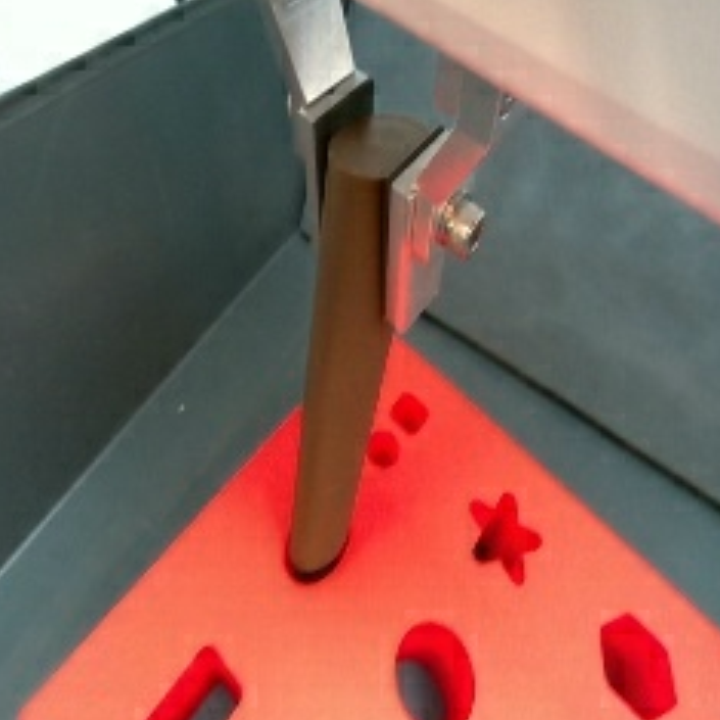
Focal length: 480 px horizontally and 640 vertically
> What's the depth of the point at column 44, row 522 in this frame in centimetres?
around 26.5 centimeters
> Is the point at column 519, row 59 at less than 5 centimeters from the camera? Answer yes or no.
no
> Which is farther from the spot the photo was taken from, the point at column 675, row 709 or the point at column 690, row 191?
the point at column 675, row 709
